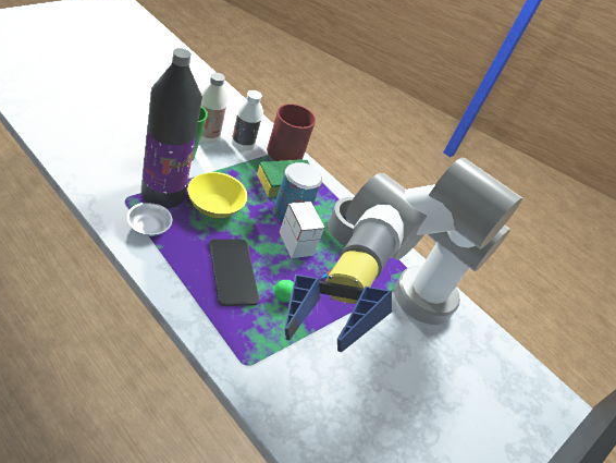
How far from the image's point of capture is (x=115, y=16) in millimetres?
1583

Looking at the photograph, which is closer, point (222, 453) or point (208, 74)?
point (208, 74)

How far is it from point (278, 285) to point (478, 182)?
15.22 inches

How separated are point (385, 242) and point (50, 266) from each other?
1.62 metres

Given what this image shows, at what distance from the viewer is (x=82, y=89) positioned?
1330 mm

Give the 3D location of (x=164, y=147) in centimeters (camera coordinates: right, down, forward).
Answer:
(-25.1, -14.7, 104.0)

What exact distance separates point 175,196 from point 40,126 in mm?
344

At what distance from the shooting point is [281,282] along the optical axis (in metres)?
1.05

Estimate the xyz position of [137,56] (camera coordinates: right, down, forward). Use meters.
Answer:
(-0.427, -0.440, 1.482)

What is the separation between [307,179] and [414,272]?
270 millimetres

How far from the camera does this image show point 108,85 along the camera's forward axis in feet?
4.48

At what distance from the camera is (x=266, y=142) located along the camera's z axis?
1.38 meters

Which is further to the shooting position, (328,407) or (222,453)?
(222,453)

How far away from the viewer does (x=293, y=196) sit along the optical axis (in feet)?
3.77

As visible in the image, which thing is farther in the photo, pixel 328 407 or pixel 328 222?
pixel 328 222

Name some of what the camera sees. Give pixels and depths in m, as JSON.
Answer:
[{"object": "bowl", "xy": [217, 194], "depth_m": 1.203}, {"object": "ball", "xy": [283, 291], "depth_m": 1.038}, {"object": "bottle", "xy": [213, 108], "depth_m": 1.252}]

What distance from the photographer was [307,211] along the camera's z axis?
3.692 ft

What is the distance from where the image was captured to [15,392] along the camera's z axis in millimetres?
1734
